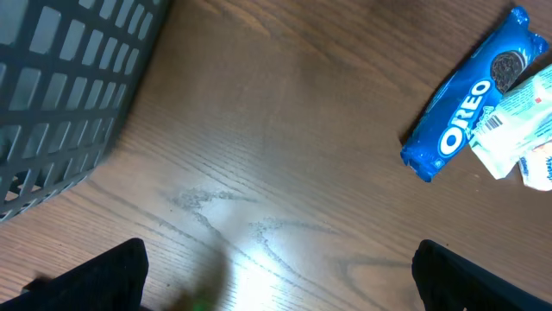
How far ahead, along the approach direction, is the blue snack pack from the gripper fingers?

Around 0.218 m to go.

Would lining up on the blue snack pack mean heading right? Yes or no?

yes

